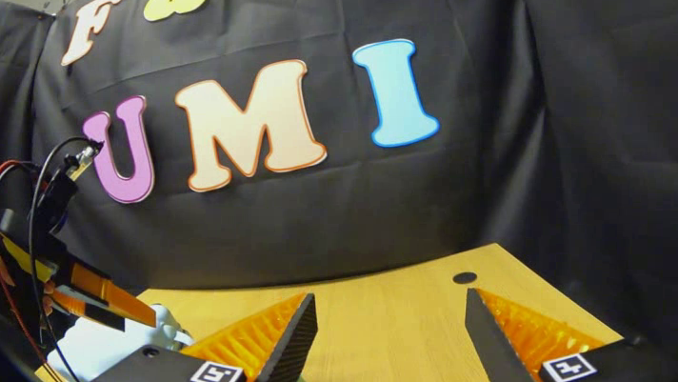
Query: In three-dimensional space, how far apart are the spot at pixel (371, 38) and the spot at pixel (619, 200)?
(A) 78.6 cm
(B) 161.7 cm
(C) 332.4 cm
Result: A
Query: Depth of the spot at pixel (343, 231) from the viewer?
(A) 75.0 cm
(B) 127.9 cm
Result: A
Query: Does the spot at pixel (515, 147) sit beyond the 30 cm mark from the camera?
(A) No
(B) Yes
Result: B
